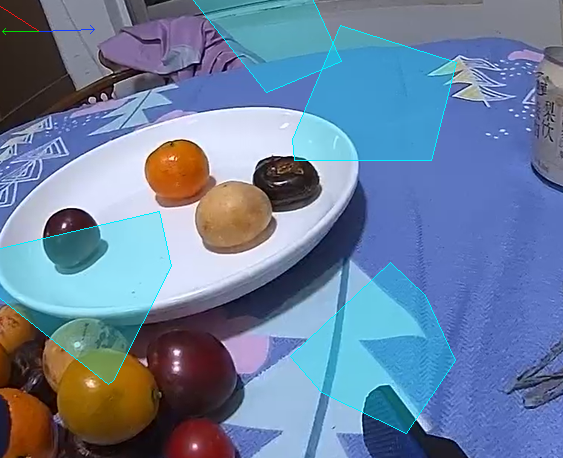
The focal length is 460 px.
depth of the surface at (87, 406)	14.3 cm
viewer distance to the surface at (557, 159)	27.7 cm
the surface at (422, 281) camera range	23.9 cm
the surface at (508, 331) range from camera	19.9 cm
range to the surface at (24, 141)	58.4 cm
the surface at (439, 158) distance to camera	34.2 cm
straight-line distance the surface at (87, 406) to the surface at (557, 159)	31.6 cm
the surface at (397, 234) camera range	27.5 cm
